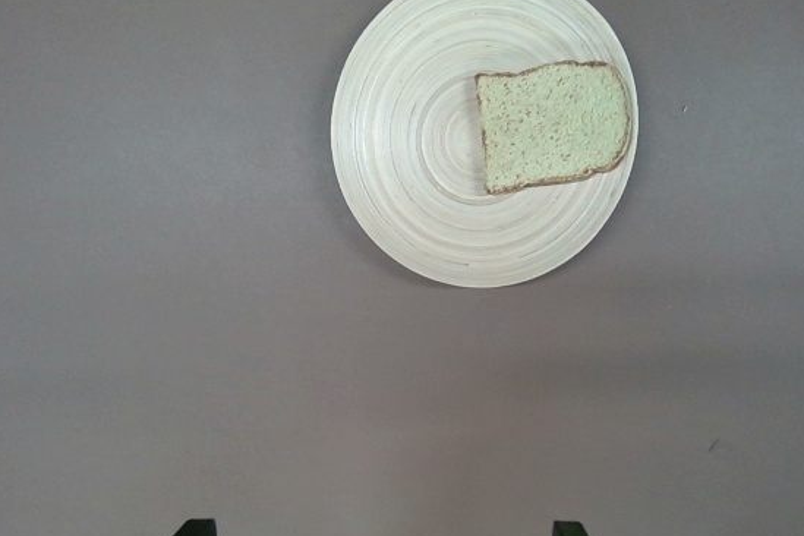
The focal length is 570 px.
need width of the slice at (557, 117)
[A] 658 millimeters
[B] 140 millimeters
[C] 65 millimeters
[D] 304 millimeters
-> B
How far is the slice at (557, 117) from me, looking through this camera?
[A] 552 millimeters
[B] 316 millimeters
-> A
